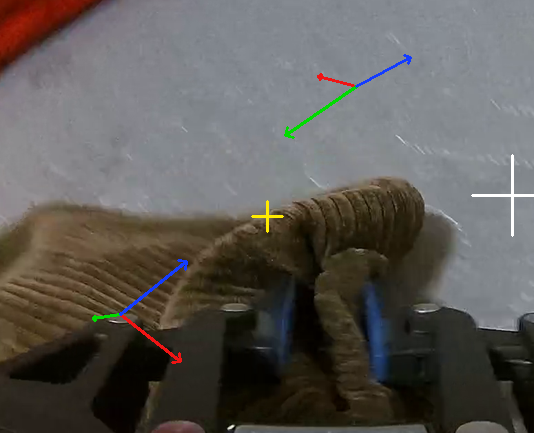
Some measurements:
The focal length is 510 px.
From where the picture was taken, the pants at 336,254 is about 6.0 in away.
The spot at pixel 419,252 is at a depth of 8.4 in.
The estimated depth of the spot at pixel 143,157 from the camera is 14.7 in.
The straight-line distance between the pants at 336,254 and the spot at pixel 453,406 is 3.6 in.
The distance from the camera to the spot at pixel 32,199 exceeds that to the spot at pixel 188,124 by 2.9 in.
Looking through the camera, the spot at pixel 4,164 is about 21.0 in away.
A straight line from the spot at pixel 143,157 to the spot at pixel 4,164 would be 10.5 in long.
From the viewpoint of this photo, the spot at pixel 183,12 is 20.0 in away.
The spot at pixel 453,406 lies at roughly 2.5 in from the camera.
